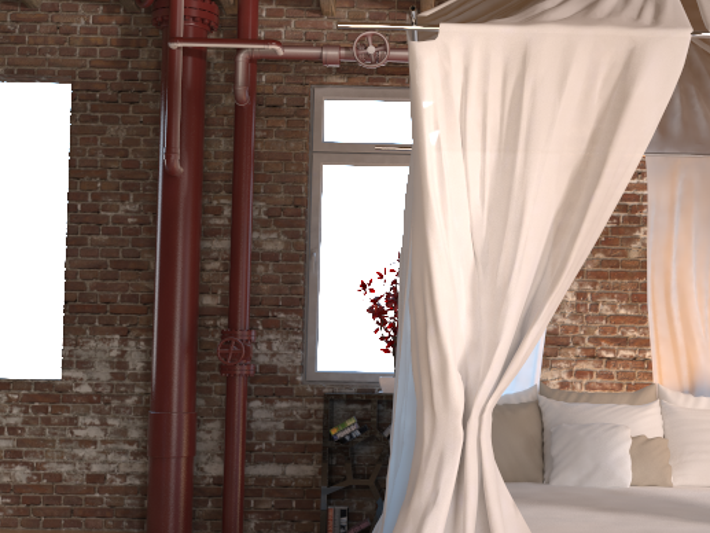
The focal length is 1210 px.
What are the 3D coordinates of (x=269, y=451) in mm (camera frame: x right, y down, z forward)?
(-494, 1093, 7198)

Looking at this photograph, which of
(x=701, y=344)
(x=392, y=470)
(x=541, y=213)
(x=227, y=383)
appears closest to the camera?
(x=541, y=213)

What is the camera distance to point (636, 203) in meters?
7.16

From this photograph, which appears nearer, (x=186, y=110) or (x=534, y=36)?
(x=534, y=36)

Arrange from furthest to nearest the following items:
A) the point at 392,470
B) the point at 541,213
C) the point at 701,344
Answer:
the point at 701,344
the point at 392,470
the point at 541,213

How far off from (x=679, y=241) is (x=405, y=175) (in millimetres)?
2022

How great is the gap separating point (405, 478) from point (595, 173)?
2207 mm

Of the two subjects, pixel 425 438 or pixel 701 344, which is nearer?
pixel 425 438

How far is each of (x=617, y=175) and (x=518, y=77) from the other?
43cm

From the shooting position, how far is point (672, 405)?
5.66 m

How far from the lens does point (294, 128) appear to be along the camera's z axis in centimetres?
733

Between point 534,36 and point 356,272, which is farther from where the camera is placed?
point 356,272

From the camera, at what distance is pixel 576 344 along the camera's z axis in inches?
280

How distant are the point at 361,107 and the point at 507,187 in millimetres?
3777

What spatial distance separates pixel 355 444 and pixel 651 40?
3.72 metres

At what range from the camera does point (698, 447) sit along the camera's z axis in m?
5.46

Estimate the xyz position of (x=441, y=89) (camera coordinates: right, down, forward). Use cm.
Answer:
(26, -54, 373)

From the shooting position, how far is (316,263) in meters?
7.33

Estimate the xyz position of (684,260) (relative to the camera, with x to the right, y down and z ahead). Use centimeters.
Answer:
(162, -3, 583)

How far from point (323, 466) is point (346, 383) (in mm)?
612

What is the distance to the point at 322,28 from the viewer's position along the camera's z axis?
7361 millimetres

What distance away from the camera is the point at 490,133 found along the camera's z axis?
3.74m

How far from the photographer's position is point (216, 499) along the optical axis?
720cm
